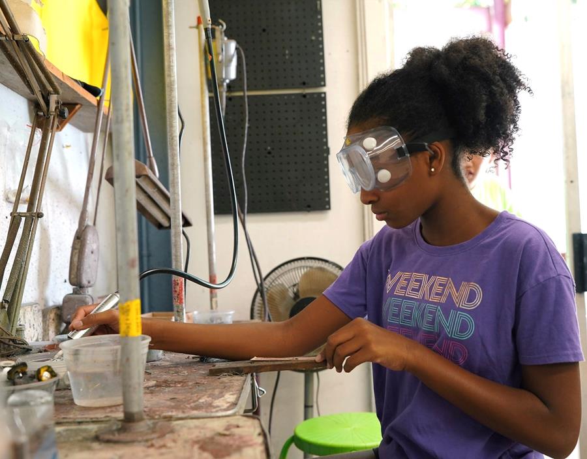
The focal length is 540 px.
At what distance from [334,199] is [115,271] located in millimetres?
1050

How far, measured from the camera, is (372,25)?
2.54m

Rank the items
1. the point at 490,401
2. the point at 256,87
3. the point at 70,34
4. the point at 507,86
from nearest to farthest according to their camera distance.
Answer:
the point at 490,401 < the point at 507,86 < the point at 70,34 < the point at 256,87

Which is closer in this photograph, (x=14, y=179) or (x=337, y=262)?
(x=14, y=179)

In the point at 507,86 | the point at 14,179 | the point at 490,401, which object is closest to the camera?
the point at 490,401

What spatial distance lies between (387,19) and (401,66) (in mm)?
1542

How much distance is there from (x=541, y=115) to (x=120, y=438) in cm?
251

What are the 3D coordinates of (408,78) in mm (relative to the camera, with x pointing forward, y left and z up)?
(1148, -243, 319)

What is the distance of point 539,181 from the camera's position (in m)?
2.62

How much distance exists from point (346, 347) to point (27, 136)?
43.8 inches

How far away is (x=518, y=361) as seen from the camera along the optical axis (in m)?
1.01

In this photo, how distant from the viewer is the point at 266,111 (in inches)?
100

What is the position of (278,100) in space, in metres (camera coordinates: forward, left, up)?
(2.55, 0.07, 0.61)

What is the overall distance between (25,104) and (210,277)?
738 millimetres

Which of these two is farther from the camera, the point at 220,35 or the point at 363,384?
the point at 363,384

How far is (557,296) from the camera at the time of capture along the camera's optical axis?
95cm

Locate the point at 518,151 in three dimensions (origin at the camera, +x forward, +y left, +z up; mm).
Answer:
(2652, -1098, 379)

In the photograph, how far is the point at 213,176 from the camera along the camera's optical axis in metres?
2.56

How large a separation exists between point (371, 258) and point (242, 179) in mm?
1325

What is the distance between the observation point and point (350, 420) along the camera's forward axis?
2.01m

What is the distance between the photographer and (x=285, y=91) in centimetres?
256

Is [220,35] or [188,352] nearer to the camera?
[188,352]

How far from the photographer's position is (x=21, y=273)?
3.99 ft
